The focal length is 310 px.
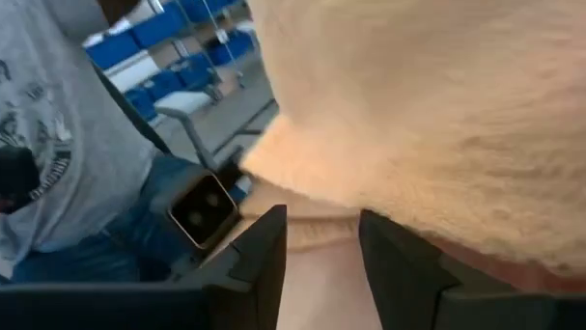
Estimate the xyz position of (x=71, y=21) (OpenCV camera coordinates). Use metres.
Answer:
(-0.450, -0.292, 0.634)

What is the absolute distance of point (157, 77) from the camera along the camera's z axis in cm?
296.8

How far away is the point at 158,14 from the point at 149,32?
0.692 ft

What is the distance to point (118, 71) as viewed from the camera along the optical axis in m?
2.887

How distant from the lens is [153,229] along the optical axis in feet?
2.311

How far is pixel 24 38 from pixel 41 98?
0.371 ft

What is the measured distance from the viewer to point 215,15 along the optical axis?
3294 millimetres

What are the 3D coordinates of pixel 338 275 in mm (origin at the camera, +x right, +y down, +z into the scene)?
(26, 63, 178)

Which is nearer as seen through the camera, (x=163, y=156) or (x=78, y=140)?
(x=78, y=140)

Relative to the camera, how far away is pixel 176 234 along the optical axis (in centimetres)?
21.4

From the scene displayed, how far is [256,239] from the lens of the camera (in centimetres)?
7.7

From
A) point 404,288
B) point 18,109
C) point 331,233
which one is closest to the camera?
point 404,288

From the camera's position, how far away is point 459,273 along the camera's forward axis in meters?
0.063

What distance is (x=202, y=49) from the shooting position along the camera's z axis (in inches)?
136.33

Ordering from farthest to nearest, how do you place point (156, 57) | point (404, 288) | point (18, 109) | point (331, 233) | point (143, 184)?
point (156, 57)
point (143, 184)
point (18, 109)
point (331, 233)
point (404, 288)

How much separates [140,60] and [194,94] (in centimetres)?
260.0

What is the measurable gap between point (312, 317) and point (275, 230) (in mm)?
104

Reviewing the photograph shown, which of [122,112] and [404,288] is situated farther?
[122,112]

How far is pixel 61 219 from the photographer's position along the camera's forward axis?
0.647 m

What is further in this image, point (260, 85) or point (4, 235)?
point (260, 85)

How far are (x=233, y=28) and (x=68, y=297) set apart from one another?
3.795 metres

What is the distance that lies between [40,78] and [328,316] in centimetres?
73.2

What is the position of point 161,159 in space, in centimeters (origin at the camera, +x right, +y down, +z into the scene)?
(-34.8, -1.4, 83.2)
